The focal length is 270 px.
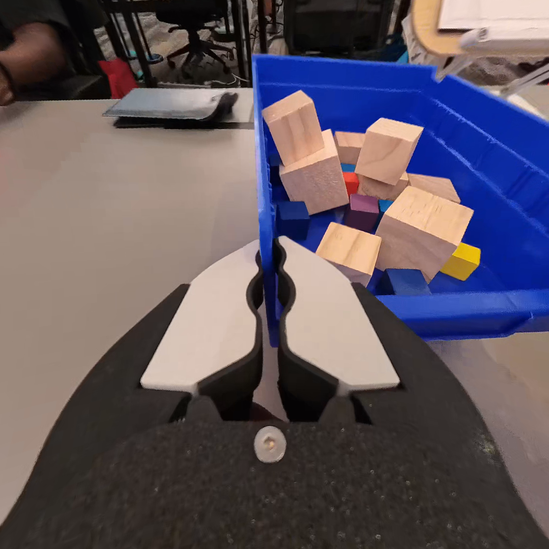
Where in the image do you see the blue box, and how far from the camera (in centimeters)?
[523,190], 19.7 centimeters

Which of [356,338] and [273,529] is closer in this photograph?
[273,529]

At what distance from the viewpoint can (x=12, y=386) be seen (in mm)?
219

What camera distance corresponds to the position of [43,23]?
2.209 feet

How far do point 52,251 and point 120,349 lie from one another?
1.024 ft

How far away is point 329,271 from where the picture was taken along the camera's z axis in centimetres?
10.1

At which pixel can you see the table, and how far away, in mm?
[94, 217], 330 mm

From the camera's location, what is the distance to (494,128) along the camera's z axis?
219mm

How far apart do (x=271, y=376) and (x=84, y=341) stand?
0.549 ft

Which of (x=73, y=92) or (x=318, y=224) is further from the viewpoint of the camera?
(x=73, y=92)

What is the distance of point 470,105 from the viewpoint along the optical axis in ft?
0.788

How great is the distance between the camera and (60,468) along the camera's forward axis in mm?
52

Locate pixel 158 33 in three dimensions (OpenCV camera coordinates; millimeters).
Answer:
(-1438, -3028, 3146)

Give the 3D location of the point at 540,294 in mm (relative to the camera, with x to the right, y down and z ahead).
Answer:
(144, 10, 144)

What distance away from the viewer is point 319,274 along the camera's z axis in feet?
0.328

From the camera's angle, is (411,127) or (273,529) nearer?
(273,529)

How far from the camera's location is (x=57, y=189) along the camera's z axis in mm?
365

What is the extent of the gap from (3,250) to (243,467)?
40.2 centimetres

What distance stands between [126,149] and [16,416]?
0.378 metres
